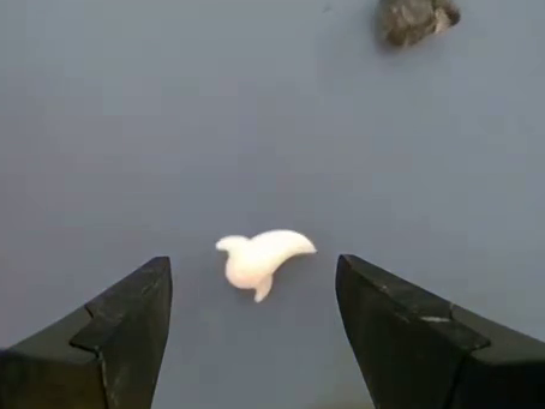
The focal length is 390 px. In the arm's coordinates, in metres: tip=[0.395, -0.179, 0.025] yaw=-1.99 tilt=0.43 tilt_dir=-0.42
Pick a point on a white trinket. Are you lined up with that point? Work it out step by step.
White trinket: at (263, 259)
Where the gripper would land: (246, 272)
Error right in the picture ≈ 0.006 m
Error up in the picture ≈ 0.005 m
Picture right, in the arm's axes = (cos(yaw), sin(yaw)) = (cos(-1.99), sin(-1.99)) = (-0.407, -0.913)
Picture up, in the arm's axes = (-sin(yaw), cos(yaw)) = (0.913, -0.407)
Move = error right × picture right + error up × picture up = 0.006 × (-0.407, -0.913) + 0.005 × (0.913, -0.407) = (0.002, -0.008) m
Target = tip + move = (0.395, -0.179) + (0.002, -0.008) = (0.397, -0.187) m
Length of the move = √(0.002² + (-0.008)²) = 0.008 m
Lined up (within 0.02 m)? 0.008 < 0.02, so yes
